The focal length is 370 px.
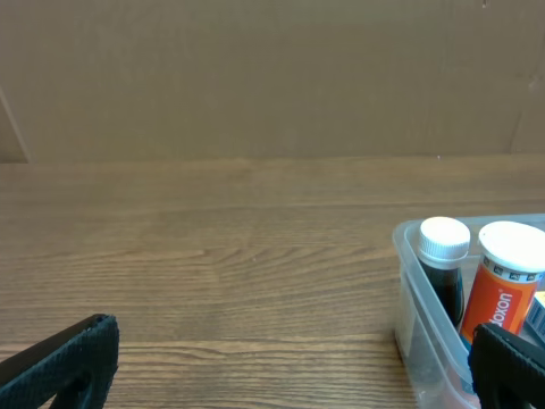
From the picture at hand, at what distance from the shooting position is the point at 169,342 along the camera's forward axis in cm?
29.9

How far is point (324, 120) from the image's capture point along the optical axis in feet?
1.901

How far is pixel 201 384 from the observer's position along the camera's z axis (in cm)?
26.6

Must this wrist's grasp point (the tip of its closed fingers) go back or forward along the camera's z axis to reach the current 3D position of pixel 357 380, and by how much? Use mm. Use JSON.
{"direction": "forward", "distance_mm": 166}

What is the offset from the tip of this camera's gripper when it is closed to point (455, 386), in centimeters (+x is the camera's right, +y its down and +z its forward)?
(8.5, 5.5, 7.9)

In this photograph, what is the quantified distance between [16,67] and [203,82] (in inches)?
10.82

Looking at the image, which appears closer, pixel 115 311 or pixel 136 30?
pixel 115 311

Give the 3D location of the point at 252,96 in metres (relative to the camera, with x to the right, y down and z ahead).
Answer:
(-0.029, -0.165, 0.565)

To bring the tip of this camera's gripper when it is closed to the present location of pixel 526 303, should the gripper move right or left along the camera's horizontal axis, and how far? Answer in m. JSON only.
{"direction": "right", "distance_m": 0.118}

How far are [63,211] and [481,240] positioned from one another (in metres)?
0.491

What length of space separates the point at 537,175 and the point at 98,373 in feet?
2.035

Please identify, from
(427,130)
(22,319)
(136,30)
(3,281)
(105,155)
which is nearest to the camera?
(22,319)

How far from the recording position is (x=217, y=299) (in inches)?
13.37

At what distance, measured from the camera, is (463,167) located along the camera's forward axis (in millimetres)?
556

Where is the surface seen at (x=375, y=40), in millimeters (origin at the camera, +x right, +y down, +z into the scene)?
(146, -233, 515)

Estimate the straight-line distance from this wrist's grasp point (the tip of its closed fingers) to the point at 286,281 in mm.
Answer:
264

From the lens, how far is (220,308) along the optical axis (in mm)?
330

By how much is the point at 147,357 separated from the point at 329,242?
0.213 m

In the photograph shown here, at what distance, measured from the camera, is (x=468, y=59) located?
20.53 inches

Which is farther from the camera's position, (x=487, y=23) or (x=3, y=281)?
(x=487, y=23)

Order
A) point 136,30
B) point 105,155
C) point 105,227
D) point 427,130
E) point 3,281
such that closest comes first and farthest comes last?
point 3,281, point 105,227, point 136,30, point 427,130, point 105,155

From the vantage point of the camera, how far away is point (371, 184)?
20.52 inches

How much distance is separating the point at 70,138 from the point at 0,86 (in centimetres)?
11.6

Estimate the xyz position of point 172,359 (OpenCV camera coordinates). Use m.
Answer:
(-0.076, 0.119, 0.285)

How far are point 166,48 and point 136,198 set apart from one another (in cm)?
21.8

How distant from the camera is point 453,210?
45.1cm
